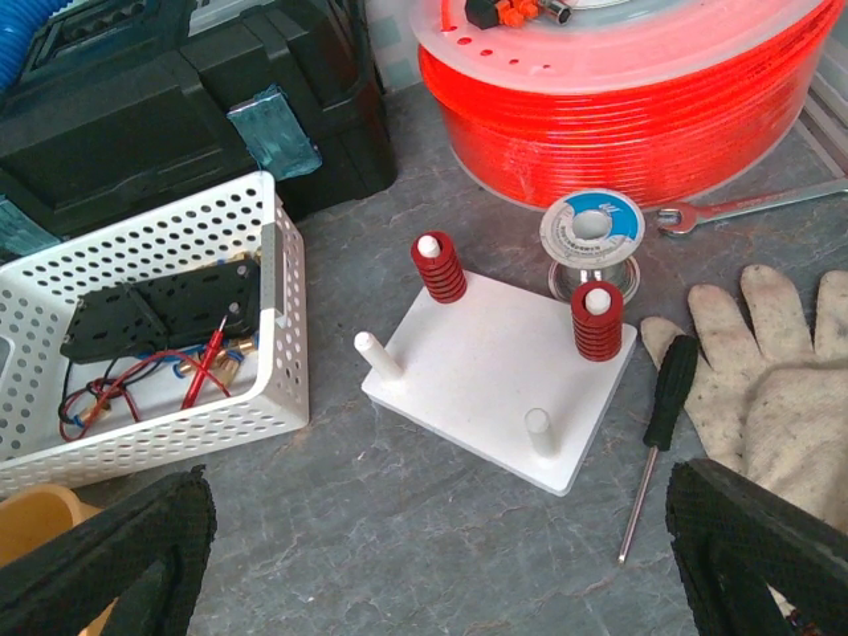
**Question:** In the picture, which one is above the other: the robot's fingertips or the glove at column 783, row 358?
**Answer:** The glove at column 783, row 358

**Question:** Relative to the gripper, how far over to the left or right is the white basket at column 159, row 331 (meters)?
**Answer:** left 0.227

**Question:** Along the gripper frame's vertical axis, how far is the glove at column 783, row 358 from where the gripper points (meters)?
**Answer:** down 0.090

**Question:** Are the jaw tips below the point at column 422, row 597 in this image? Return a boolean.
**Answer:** False

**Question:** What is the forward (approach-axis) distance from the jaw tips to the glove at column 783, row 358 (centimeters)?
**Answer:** 19.9

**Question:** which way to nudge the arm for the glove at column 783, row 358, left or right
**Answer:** right

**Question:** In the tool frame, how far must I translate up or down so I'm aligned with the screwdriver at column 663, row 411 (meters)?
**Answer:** down 0.117

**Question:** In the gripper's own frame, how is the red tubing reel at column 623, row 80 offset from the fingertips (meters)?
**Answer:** right 0.116, up 0.061, forward 0.268

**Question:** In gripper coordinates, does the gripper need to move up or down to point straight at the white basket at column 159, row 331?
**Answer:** down

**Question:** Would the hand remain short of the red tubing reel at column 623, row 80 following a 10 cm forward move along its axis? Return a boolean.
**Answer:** True

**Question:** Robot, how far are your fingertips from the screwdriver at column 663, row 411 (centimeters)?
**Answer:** 25.7

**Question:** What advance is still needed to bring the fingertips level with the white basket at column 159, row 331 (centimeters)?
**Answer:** 30.6

